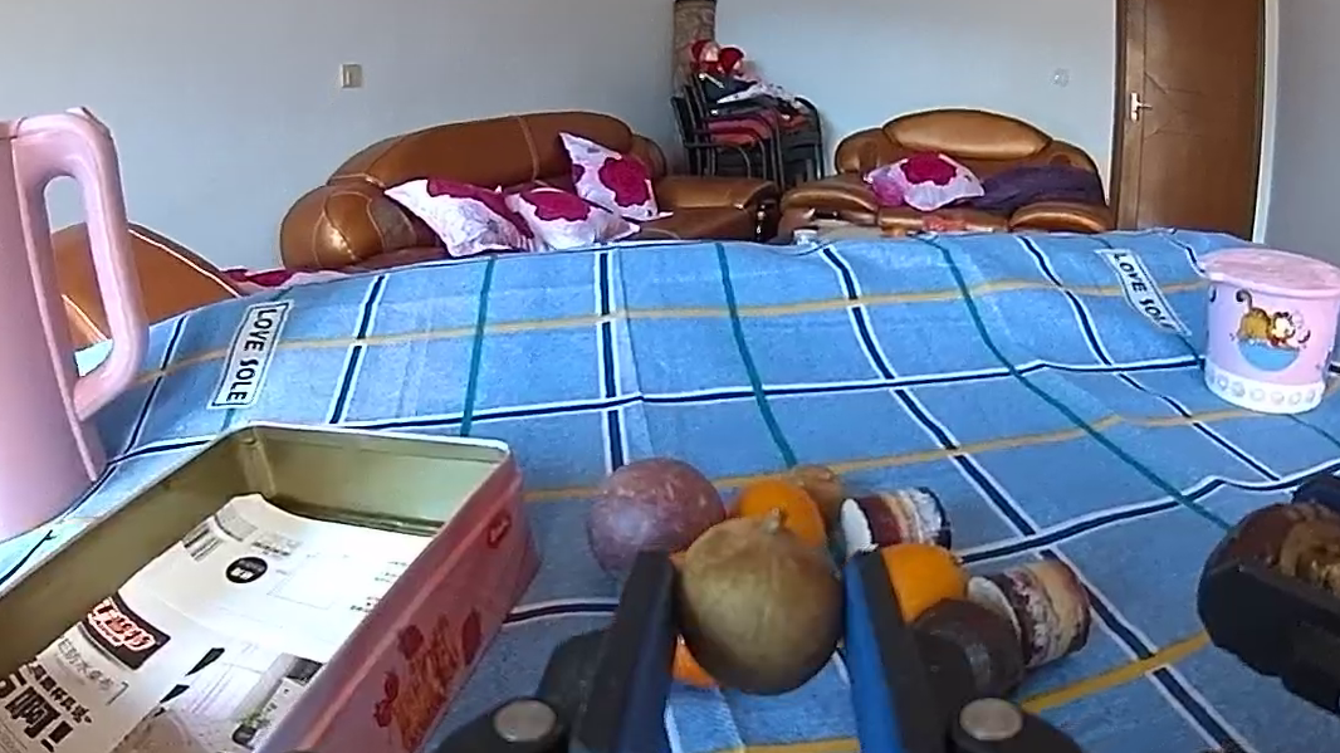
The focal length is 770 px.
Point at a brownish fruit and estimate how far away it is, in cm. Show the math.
Location: (762, 596)
Edges: (759, 517), (759, 693)
Size in pixels = 693 − 517 = 176 px
Actual size ≈ 2.7 cm
Depth = focal length × actual size / size in pixels = 770 × 2.7 / 176 = 11.8 cm
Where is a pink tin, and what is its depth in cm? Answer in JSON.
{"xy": [1271, 307], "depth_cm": 37.5}
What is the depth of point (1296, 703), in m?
0.182
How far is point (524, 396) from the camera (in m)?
0.400
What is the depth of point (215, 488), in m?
0.272
